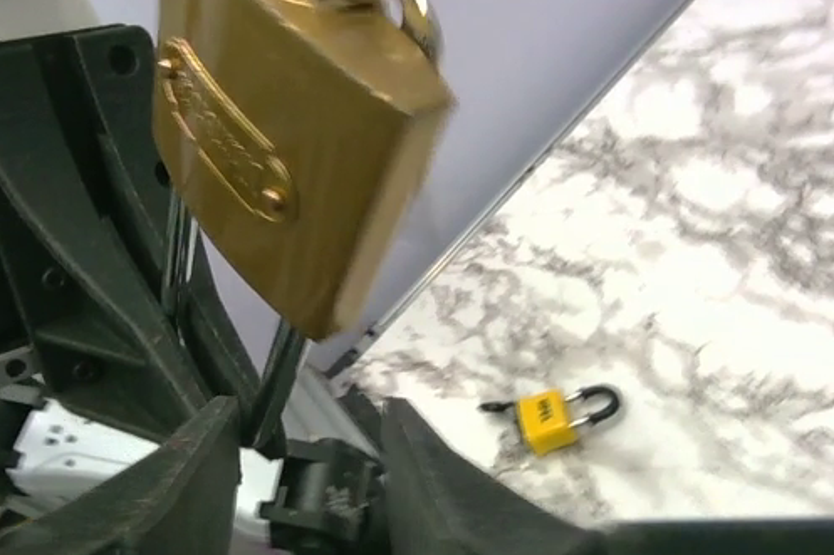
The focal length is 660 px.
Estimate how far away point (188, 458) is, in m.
0.106
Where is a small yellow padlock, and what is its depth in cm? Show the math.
Pixel: (546, 426)
Edges: (548, 392), (559, 448)
Apparent size = sqrt((559 - 548)**2 + (448 - 392)**2) = 57 px
Actual size ~ 4.5 cm
Distance from the camera = focal length * actual size / apparent size = 660 * 4.5 / 57 = 52.1 cm
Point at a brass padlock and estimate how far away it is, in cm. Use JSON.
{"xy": [301, 111], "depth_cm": 8.1}
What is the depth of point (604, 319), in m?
0.562
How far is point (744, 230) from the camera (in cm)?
52.2
